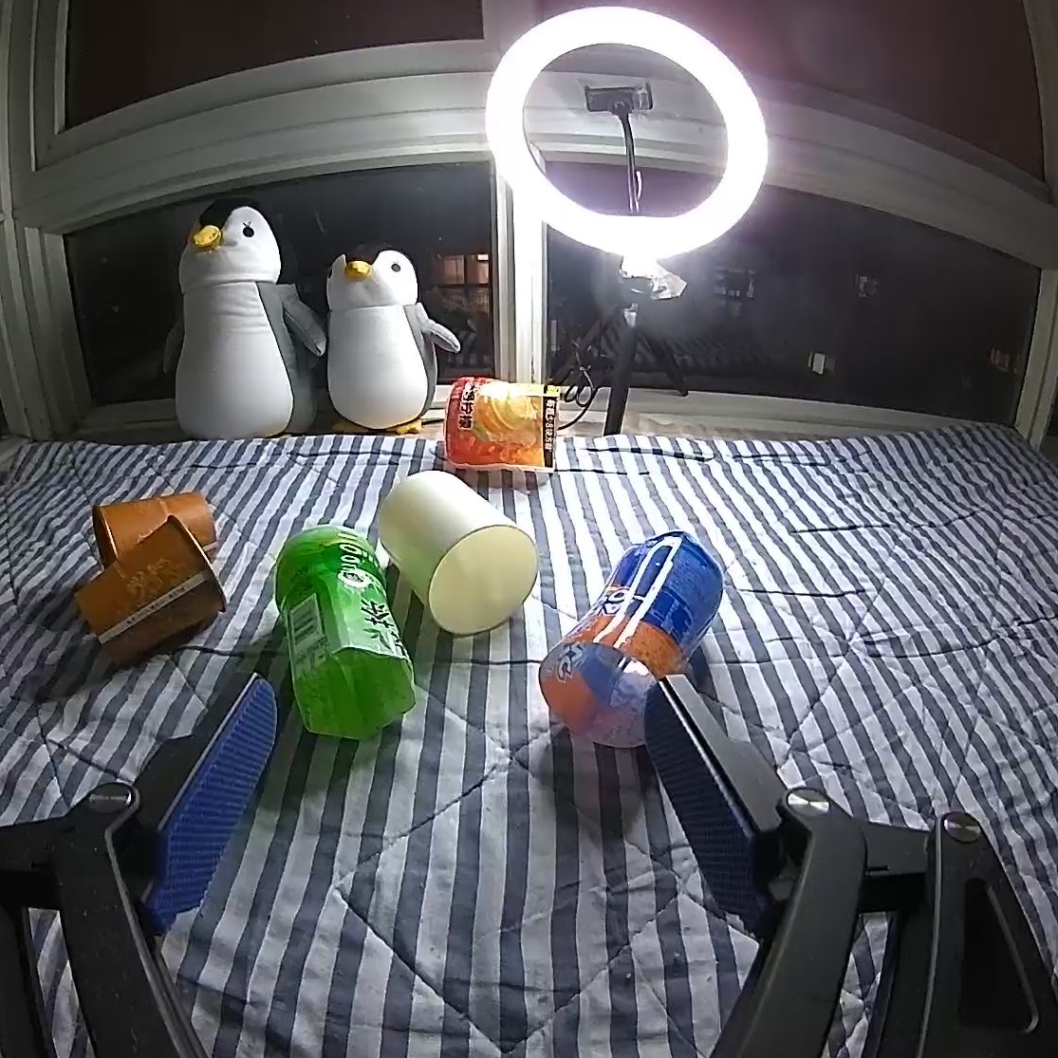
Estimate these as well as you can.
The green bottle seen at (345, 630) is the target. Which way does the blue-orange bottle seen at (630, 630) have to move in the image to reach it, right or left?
left
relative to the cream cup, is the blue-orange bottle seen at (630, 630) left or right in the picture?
right
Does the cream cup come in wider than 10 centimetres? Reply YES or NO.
NO
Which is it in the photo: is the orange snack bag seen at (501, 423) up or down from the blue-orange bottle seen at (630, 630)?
up
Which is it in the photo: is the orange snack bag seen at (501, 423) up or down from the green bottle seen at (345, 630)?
up
